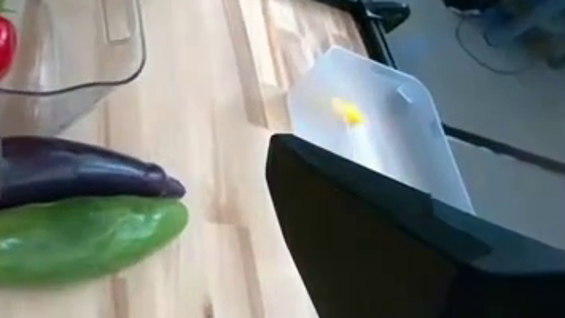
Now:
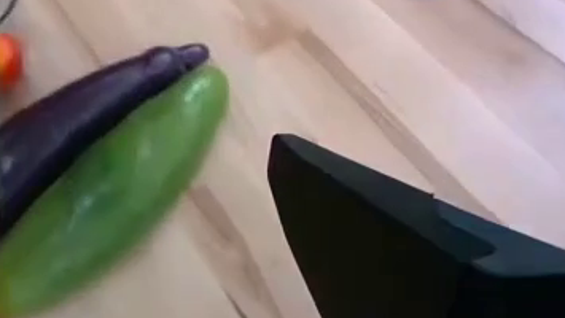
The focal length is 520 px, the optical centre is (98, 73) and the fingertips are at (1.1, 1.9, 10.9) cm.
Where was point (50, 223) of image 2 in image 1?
[26, 225]
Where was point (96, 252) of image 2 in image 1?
[42, 269]
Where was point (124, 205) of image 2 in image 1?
[75, 253]
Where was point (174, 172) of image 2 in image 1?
[117, 256]
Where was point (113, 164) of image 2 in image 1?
[91, 218]
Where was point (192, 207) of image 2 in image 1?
[109, 289]
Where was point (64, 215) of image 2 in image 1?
[40, 226]
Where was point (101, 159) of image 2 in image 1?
[85, 209]
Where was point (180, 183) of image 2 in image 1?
[113, 267]
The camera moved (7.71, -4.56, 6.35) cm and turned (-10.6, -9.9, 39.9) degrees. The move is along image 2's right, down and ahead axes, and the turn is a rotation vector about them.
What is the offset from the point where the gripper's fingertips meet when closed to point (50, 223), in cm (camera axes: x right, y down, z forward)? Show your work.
In image 1: (26, 225)
Lens distortion: small
With the camera's turn undone = (26, 225) rotated by (10.6, 9.9, -39.9) degrees = (189, 113)
Shift in x = 189 − 50 = 139 px
Pixels from centre = 189 − 98 = 91 px
Depth = (focal length × move right − pixels from centre × move ahead) ÷ shift = (520 × 7.71 − 91 × 6.35) ÷ 139 = (4009.2 − 577.85) ÷ 139 = 3431.35 ÷ 139 = 24.7 cm
Right of the camera = (x − centre x) × depth ÷ focal length = (50 − 98) × 24.7 ÷ 520 = -2.3 cm
Down from the camera = (y − centre y) × depth ÷ focal length = (223 − 73) × 24.7 ÷ 520 = 7.1 cm
Offset = (right, down, depth) − fingertips = (-2.3, 7.1, 24.7) − (1.1, 1.9, 10.9) = (-3.4, 5.2, 13.8) cm
Would the fingertips close on that exact spot? no
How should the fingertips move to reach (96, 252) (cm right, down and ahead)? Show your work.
In image 1: (42, 269)
Lens distortion: small
With the camera's turn undone = (42, 269) rotated by (10.6, 9.9, -39.9) degrees = (228, 135)
Shift in x = 228 − 96 = 132 px
Pixels from centre = 228 − 98 = 130 px
Depth = (focal length × move right − pixels from centre × move ahead) ÷ shift = (520 × 7.71 − 130 × 6.35) ÷ 132 = (4009.2 − 825.5) ÷ 132 = 3183.7 ÷ 132 = 24.1 cm
Right of the camera = (x − centre x) × depth ÷ focal length = (96 − 98) × 24.1 ÷ 520 = -0.1 cm
Down from the camera = (y − centre y) × depth ÷ focal length = (252 − 73) × 24.1 ÷ 520 = 8.3 cm
Offset = (right, down, depth) − fingertips = (-0.1, 8.3, 24.1) − (1.1, 1.9, 10.9) = (-1.2, 6.4, 13.2) cm
Would the fingertips close on that exact spot? no
